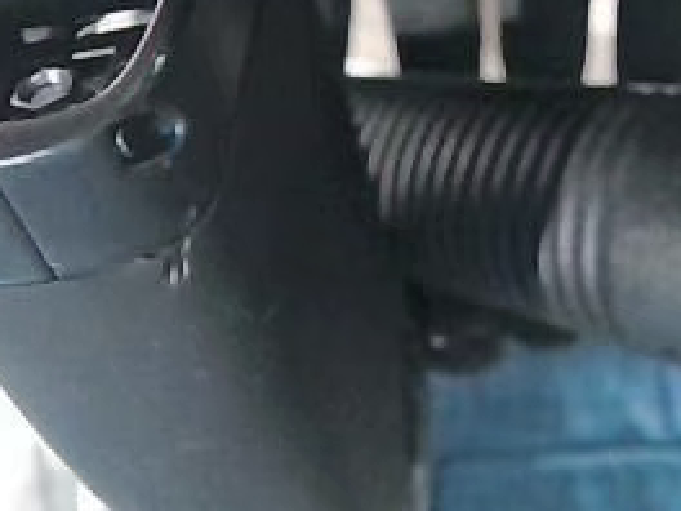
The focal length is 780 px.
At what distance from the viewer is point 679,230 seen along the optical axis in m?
0.076

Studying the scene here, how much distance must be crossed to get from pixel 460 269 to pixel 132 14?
51 mm

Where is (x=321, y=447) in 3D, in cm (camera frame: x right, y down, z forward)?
(-0.2, 1.8, 7.6)

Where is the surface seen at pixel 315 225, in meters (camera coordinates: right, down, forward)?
(-0.002, -0.003, 0.068)

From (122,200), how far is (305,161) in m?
0.017

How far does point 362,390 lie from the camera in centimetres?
7.8

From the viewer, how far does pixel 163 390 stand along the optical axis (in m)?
0.067

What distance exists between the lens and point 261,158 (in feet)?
0.205

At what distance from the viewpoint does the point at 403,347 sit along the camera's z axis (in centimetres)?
8.3

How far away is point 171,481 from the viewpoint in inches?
2.95

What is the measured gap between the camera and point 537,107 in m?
0.091

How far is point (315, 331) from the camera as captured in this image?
0.070 metres

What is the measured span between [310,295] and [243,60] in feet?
0.069

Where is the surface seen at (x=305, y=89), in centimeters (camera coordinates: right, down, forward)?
(-0.3, -1.5, 6.8)

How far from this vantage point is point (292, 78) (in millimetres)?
66
